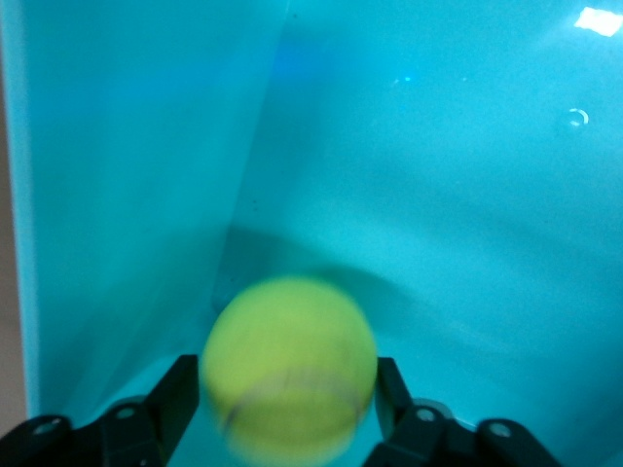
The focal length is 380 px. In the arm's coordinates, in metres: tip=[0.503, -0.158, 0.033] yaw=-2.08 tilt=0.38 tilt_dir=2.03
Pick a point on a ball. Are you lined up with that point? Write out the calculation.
Ball: pixel (288, 362)
Going straight down, the gripper lands at: (289, 372)
Error right in the picture ≈ 0.006 m
Error up in the picture ≈ 0.025 m
Picture right, in the arm's axes = (cos(yaw), sin(yaw)) = (cos(-2.08), sin(-2.08)) = (-0.487, -0.873)
Picture up, in the arm's axes = (-sin(yaw), cos(yaw)) = (0.873, -0.487)
Move = error right · picture right + error up · picture up = 0.006 · (-0.487, -0.873) + 0.025 · (0.873, -0.487) = (0.019, -0.017) m
Goal = tip + move = (0.503, -0.158) + (0.019, -0.017) = (0.522, -0.175) m
Distance to move = √(0.019² + (-0.017)²) = 0.025 m
Lined up (within 0.02 m)? 0.025 ≥ 0.02, so no
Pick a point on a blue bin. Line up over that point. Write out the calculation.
Blue bin: pixel (416, 153)
Going straight down, the gripper lands at: (289, 372)
Error right in the picture ≈ 0.046 m
Error up in the picture ≈ 0.090 m
Picture right, in the arm's axes = (cos(yaw), sin(yaw)) = (cos(-2.08), sin(-2.08)) = (-0.487, -0.873)
Picture up, in the arm's axes = (-sin(yaw), cos(yaw)) = (0.873, -0.487)
Move = error right · picture right + error up · picture up = 0.046 · (-0.487, -0.873) + 0.090 · (0.873, -0.487) = (0.056, -0.084) m
Goal = tip + move = (0.503, -0.158) + (0.056, -0.084) = (0.559, -0.242) m
Distance to move = √(0.056² + (-0.084)²) = 0.101 m
Lined up to begin with (within 0.02 m)? 0.101 ≥ 0.02, so no
